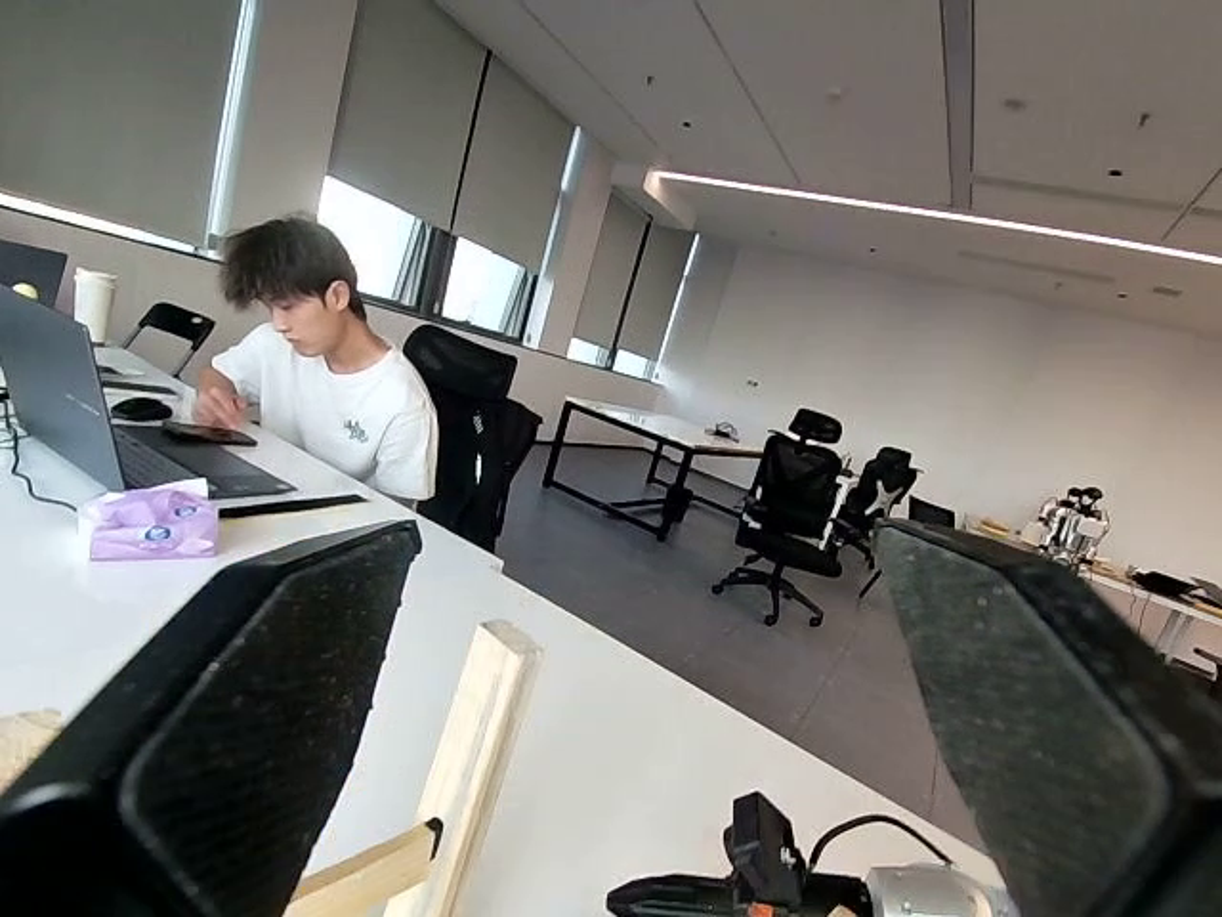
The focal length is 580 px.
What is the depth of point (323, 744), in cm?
7.1
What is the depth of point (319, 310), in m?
1.076
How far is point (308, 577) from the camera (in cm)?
6.9
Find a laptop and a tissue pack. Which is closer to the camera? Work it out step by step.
Laptop: at (117, 459), depth ≈ 73.5 cm
Tissue pack: at (155, 524), depth ≈ 65.9 cm
Comparison: 65.9 < 73.5
Closer: tissue pack
